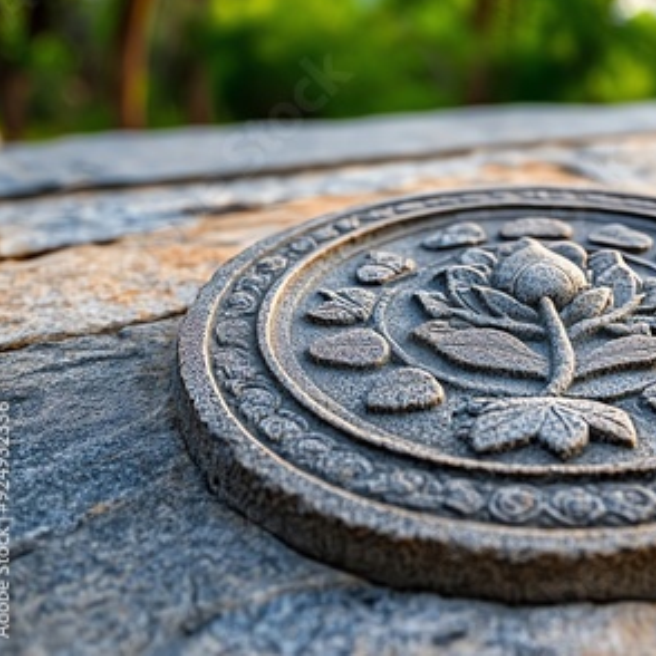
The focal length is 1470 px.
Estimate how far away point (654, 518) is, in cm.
53.1
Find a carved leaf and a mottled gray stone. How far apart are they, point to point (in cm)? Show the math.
Carved leaf: pixel (550, 425), depth ≈ 57.1 cm
Mottled gray stone: pixel (550, 396), depth ≈ 59.4 cm
Gap across the image ≈ 0.9 cm
Depth gap = 59.4 - 57.1 = 2.3 cm
Distance = √(gap across the image² + depth gap²) = √(0.9² + 2.3²) = 2.5 cm
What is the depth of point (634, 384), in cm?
60.4
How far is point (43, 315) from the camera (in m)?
0.697
